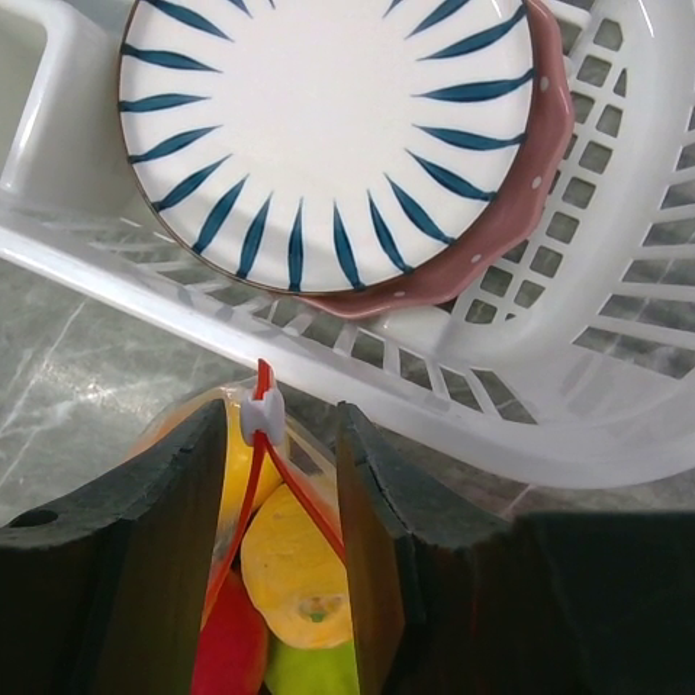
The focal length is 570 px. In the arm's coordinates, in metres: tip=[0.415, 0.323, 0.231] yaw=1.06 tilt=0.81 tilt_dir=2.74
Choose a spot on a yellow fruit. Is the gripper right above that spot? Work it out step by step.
Yellow fruit: pixel (292, 570)
Spot straight below the gripper: (284, 405)
Error right in the image ~ -0.003 m
Error up in the image ~ -0.070 m
Image right, in the arm's axes = (cos(yaw), sin(yaw)) = (cos(1.06), sin(1.06)) = (0.489, 0.872)
Image up, in the arm's axes = (-sin(yaw), cos(yaw)) = (-0.872, 0.489)
Move = error right * image right + error up * image up = -0.003 * (0.489, 0.872) + (-0.070) * (-0.872, 0.489) = (0.060, -0.037) m
New position = tip + move = (0.415, 0.323) + (0.060, -0.037) = (0.475, 0.286) m
Distance to move = sqrt(0.060**2 + (-0.037)**2) = 0.070 m
Lined up (within 0.02 m)? 0.070 >= 0.02, so no
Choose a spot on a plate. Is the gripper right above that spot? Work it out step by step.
Plate: pixel (318, 142)
Spot straight below the gripper: (284, 405)
Error right in the image ~ -0.003 m
Error up in the image ~ 0.110 m
Image right, in the arm's axes = (cos(yaw), sin(yaw)) = (cos(1.06), sin(1.06)) = (0.489, 0.872)
Image up, in the arm's axes = (-sin(yaw), cos(yaw)) = (-0.872, 0.489)
Move = error right * image right + error up * image up = -0.003 * (0.489, 0.872) + 0.110 * (-0.872, 0.489) = (-0.097, 0.051) m
New position = tip + move = (0.415, 0.323) + (-0.097, 0.051) = (0.318, 0.374) m
Distance to move = sqrt((-0.097)**2 + 0.051**2) = 0.110 m
Lined up (within 0.02 m)? 0.110 >= 0.02, so no
